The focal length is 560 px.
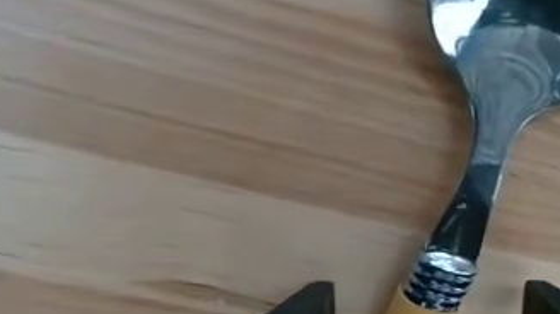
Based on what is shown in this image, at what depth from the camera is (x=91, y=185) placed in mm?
99

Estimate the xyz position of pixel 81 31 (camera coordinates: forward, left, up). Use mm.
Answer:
(90, 29, 18)

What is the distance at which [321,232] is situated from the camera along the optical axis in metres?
0.100

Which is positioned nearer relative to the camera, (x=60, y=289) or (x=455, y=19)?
(x=455, y=19)

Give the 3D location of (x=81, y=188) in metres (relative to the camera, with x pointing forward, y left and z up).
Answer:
(0.100, 0.032, -0.006)

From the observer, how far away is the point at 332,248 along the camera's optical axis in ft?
0.332

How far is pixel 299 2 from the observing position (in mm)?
86

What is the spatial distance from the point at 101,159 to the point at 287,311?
1.55 inches

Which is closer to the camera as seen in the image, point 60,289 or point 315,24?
point 315,24

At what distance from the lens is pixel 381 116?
0.301 feet

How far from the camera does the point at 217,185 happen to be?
3.86 inches

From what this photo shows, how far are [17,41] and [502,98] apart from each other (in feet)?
0.240

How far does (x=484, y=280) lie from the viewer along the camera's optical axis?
0.102 metres

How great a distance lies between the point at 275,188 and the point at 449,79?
1.37 inches

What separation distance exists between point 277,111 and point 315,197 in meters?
0.016

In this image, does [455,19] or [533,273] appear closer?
[455,19]

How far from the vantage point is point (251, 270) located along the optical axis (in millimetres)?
104

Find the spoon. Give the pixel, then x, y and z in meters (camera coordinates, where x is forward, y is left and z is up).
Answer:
(482,191), at (0.090, -0.034, -0.006)
